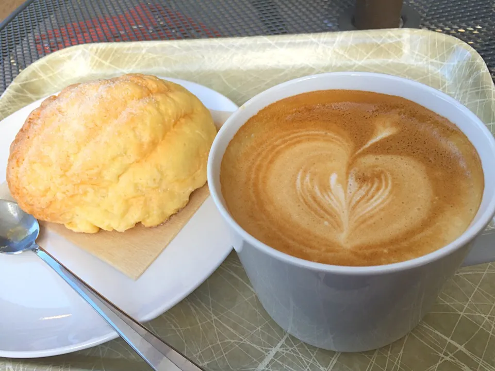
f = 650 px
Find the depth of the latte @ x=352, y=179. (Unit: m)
0.251
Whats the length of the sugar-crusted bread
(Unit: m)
0.100
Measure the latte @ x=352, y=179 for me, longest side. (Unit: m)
0.100
